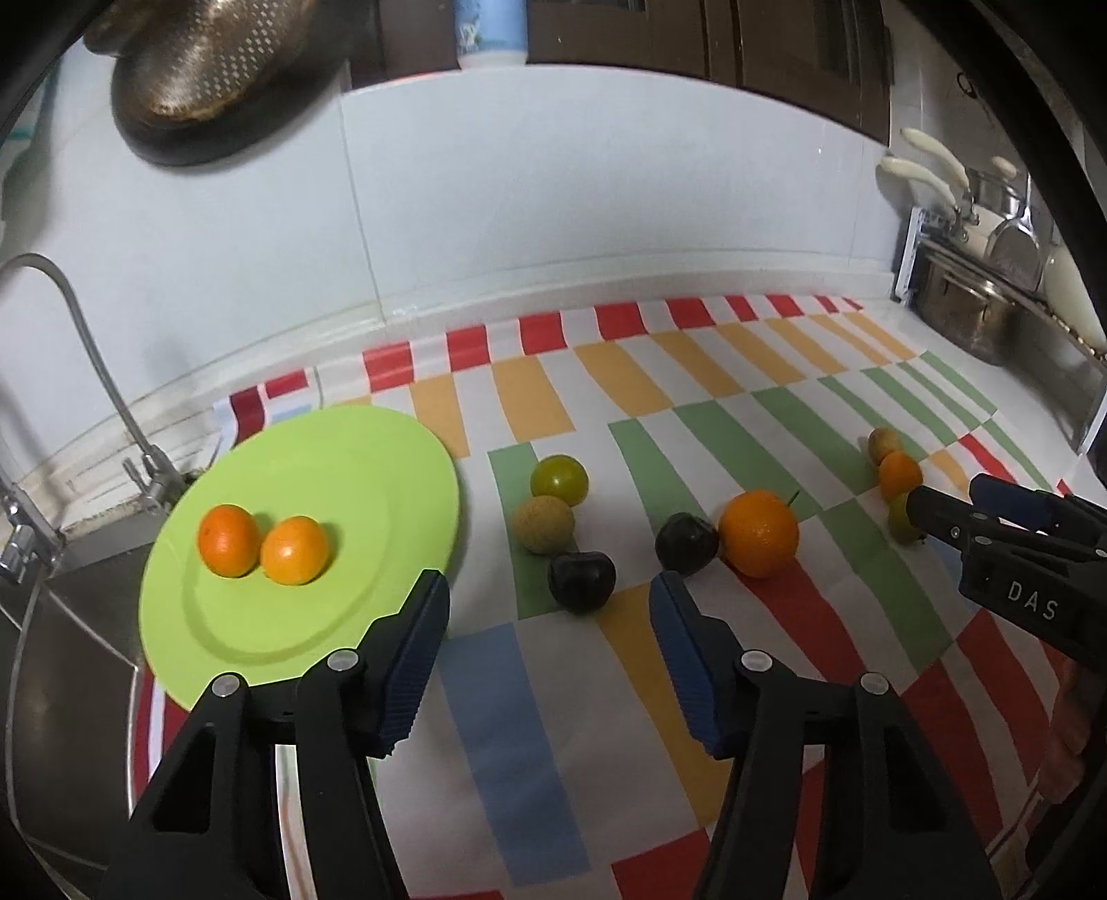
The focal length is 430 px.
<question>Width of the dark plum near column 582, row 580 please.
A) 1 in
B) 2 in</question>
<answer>A</answer>
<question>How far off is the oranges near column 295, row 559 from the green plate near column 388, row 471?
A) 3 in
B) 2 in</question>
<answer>A</answer>
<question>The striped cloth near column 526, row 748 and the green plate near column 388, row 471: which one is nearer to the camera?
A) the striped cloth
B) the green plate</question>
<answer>A</answer>
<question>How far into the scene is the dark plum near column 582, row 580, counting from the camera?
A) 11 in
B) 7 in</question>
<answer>B</answer>
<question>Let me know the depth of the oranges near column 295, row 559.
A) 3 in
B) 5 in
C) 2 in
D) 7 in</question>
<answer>D</answer>
